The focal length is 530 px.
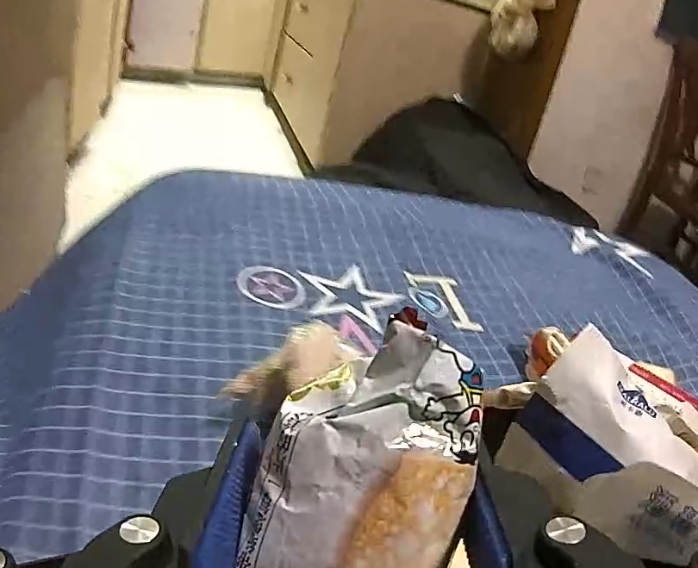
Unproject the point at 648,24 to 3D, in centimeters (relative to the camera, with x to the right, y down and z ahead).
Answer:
(98.5, -86.3, 139.6)

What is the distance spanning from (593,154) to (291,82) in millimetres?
1312

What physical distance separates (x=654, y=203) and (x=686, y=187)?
14.8 centimetres

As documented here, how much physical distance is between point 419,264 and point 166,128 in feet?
6.649

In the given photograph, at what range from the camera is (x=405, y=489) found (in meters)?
0.094

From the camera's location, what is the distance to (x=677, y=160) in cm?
167.3

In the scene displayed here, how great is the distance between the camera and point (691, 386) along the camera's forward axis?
1.166 ft

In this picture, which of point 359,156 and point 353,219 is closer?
point 353,219

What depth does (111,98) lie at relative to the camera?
2.346 metres

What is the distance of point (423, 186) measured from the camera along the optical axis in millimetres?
1331

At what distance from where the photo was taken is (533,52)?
1.467 metres

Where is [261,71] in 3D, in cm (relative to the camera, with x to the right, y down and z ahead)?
(-51.6, -125.5, 292.3)

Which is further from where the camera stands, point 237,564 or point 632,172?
point 632,172

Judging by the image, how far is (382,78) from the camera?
5.280 ft

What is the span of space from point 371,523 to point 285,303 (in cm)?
24.9

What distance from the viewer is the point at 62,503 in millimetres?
186

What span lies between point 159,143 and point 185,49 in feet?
3.652

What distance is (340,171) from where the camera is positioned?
1.480m

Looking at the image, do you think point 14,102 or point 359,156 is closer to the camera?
point 14,102

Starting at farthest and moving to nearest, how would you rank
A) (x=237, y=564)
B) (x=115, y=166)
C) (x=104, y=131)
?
1. (x=104, y=131)
2. (x=115, y=166)
3. (x=237, y=564)

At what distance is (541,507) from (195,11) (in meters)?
3.134

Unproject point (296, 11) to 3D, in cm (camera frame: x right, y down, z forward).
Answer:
(-24.6, -125.6, 220.9)

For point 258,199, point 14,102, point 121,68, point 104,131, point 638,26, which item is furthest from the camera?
point 121,68
